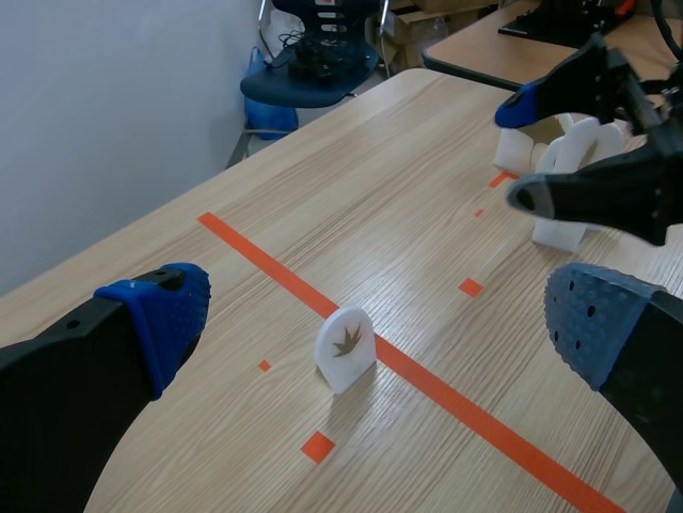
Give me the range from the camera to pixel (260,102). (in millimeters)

1610 mm

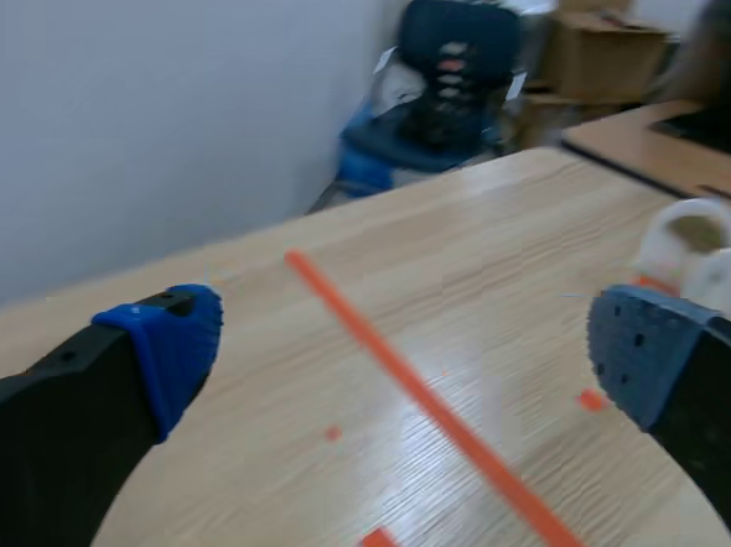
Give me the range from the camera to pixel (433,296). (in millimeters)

500 mm

